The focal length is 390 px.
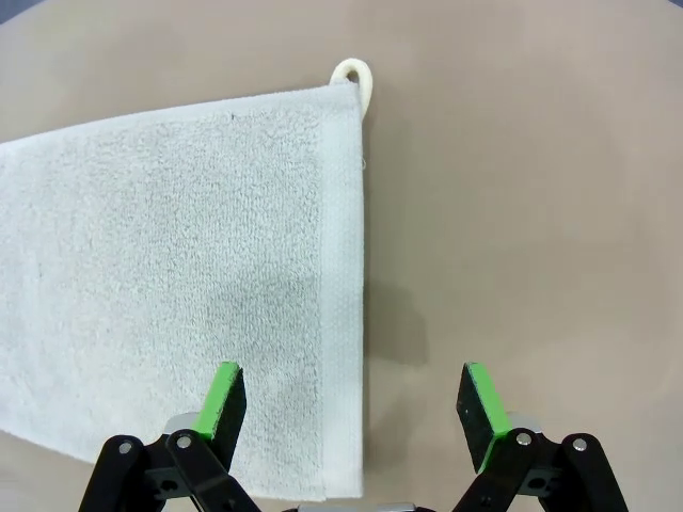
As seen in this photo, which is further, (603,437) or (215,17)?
(603,437)

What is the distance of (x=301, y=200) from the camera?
158mm

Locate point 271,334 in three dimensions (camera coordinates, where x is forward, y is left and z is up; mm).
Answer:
(167, 32, -31)

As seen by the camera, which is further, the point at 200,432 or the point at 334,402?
the point at 334,402

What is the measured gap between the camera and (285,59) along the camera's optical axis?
15.2 centimetres

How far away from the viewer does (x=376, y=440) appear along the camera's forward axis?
0.173 m

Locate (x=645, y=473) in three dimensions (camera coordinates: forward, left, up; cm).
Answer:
(17.3, -20.3, -14.0)

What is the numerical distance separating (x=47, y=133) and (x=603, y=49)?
29.8 centimetres

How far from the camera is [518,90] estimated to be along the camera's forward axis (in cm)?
14.9

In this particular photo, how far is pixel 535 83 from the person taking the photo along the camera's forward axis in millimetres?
148

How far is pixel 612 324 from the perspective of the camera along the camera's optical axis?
161 mm

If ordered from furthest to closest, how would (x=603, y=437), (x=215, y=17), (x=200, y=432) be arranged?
(x=603, y=437)
(x=215, y=17)
(x=200, y=432)

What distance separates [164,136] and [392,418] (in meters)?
0.168

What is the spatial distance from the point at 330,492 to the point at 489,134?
7.47 inches

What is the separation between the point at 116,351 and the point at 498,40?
24.0 centimetres

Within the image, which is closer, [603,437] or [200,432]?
[200,432]

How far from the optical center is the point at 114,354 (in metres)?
0.171

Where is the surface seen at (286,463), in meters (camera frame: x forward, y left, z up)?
(0.176, 0.028, -0.100)

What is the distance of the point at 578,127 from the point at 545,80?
27 mm

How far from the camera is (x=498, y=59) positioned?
0.148m

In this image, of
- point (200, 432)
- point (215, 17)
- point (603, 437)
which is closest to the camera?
point (200, 432)

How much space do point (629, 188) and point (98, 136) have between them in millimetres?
264

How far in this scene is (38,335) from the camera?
17.3cm
